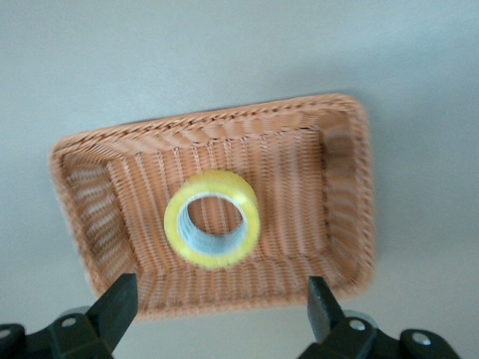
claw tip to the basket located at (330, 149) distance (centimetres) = 23.8
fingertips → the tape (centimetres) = 22.8
